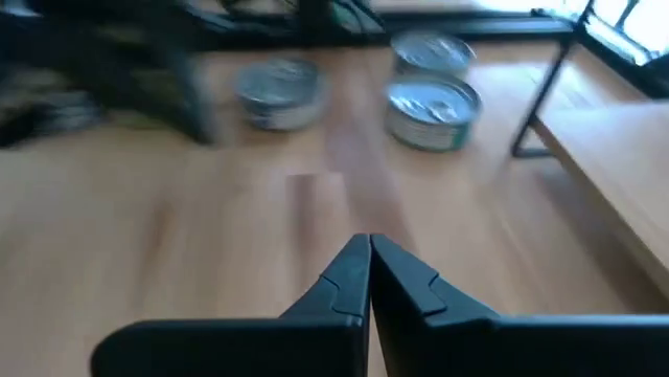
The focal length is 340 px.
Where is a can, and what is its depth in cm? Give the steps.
Pixel: (433, 100)
Endpoints: (387, 111), (478, 114)
Apparent span = √((478 - 387)² + (114 - 111)²) = 91 px
Real span ≈ 8.1 cm
Distance from the camera = focal length × real span / apparent span = 340 × 8.1 / 91 = 30.3 cm
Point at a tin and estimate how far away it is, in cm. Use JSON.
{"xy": [431, 51], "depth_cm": 37.6}
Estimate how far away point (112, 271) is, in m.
0.22
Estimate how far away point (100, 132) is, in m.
0.31
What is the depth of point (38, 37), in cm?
15.1
